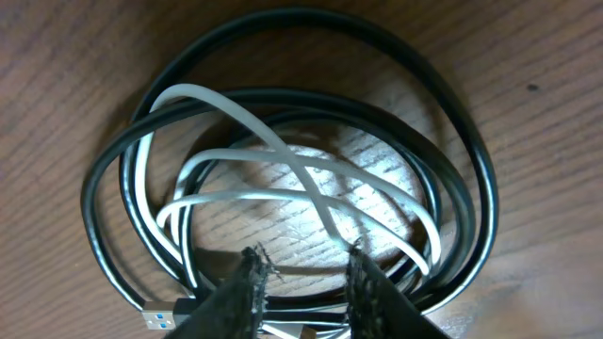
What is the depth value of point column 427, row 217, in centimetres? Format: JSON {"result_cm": 9.3}
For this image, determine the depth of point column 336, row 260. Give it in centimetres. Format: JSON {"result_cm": 12.2}
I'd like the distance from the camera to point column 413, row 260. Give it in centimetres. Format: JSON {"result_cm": 11.1}
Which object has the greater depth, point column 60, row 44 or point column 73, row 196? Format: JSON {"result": "point column 73, row 196"}
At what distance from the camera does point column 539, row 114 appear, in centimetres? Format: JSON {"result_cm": 8.8}
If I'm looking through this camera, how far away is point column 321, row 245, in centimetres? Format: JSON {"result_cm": 11.7}
